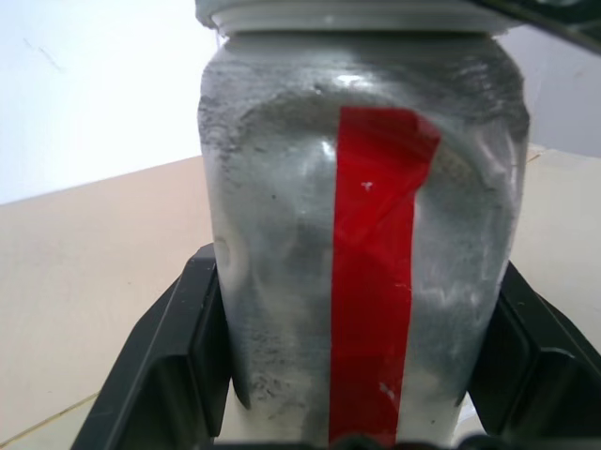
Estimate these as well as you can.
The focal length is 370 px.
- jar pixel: x=362, y=254
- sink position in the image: No sink visible
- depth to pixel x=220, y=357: 68 millimetres
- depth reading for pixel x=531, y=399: 61 millimetres
